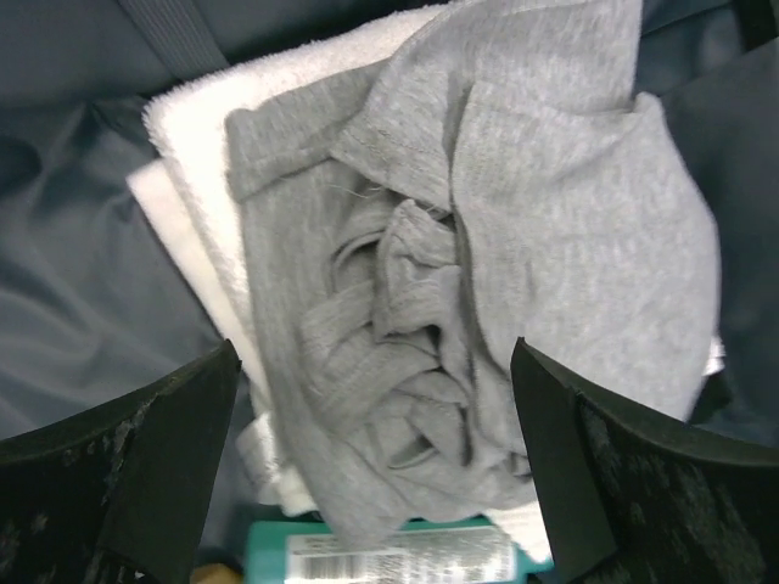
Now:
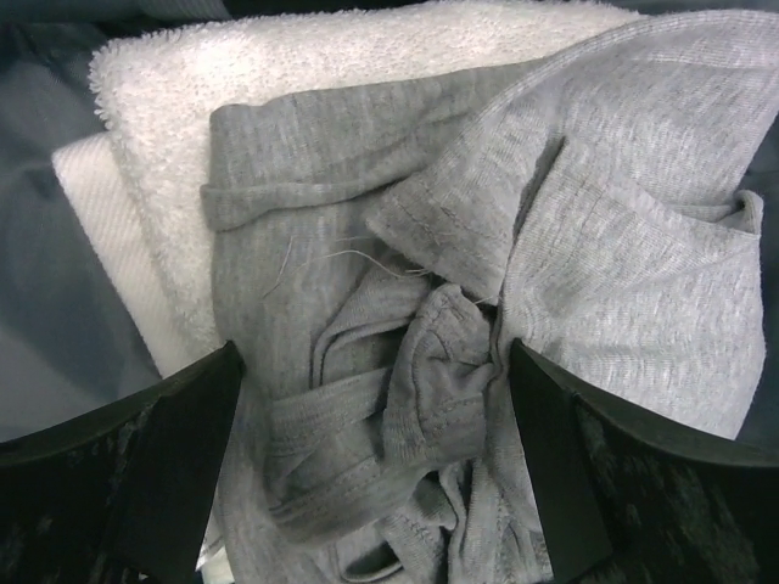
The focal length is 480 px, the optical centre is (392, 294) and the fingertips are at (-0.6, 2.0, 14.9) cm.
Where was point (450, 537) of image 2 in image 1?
[466, 412]
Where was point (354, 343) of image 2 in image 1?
[351, 260]
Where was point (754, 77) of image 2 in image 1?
[602, 5]
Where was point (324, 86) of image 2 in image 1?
[296, 88]
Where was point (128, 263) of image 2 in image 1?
[185, 246]
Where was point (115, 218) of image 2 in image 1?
[172, 214]
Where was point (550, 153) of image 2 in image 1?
[466, 97]
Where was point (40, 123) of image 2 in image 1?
[116, 169]
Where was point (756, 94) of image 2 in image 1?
[610, 17]
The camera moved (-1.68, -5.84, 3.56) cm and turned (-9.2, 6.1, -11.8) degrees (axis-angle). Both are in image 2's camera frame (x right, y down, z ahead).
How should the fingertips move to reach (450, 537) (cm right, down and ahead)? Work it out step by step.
In image 1: (466, 412)
Lens distortion: small
Without the rotation = (466, 412) rotated by (9.2, -6.1, 11.8) degrees = (396, 339)
Parallax in y = 339 - 537 = -198 px
Pixels from centre = 339 - 294 = 45 px
Depth = (focal length * move down - pixels from centre * move ahead) / parallax = (480 * (-5.84) - 45 * 3.56) / (-198) = (-2803.2 - 160.2) / (-198) = -2963.4 / (-198) = 15.0 cm
Right of the camera = (x - centre x) * depth / focal length = (450 - 392) * 15.0 / 480 = 1.8 cm
Down from the camera = (y - centre y) * depth / focal length = (537 - 294) * 15.0 / 480 = 7.6 cm
Offset = (right, down, depth) - fingertips = (1.8, 7.6, 15.0) - (-0.6, 2.0, 14.9) = (2.4, 5.6, 0.1) cm
Between the fingers? no
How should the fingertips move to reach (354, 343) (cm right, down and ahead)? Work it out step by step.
In image 1: (351, 260)
Lens distortion: small
Without the rotation = (351, 260) rotated by (9.2, -6.1, 11.8) degrees = (314, 167)
Parallax in y = 167 - 343 = -176 px
Pixels from centre = 167 - 294 = -127 px
Depth = (focal length * move down - pixels from centre * move ahead) / parallax = (480 * (-5.84) - (-127) * 3.56) / (-176) = (-2803.2 - (-452.12)) / (-176) = -2351.08 / (-176) = 13.4 cm
Right of the camera = (x - centre x) * depth / focal length = (354 - 392) * 13.4 / 480 = -1.1 cm
Down from the camera = (y - centre y) * depth / focal length = (343 - 294) * 13.4 / 480 = 1.4 cm
Offset = (right, down, depth) - fingertips = (-1.1, 1.4, 13.4) - (-0.6, 2.0, 14.9) = (-0.5, -0.6, -1.5) cm
Between the fingers? maybe
